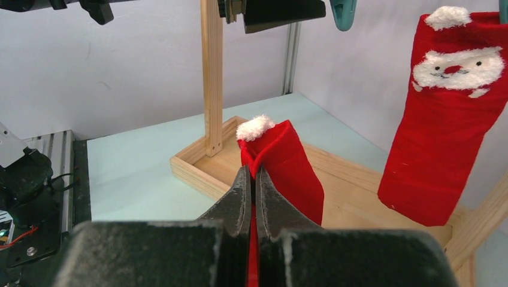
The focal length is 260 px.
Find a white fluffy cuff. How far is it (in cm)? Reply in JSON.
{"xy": [251, 130], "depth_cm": 16.5}
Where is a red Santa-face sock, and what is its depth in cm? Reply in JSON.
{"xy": [457, 95], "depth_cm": 21.8}
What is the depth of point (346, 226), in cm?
49.9
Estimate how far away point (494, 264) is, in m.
0.45
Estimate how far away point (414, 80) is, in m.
0.23
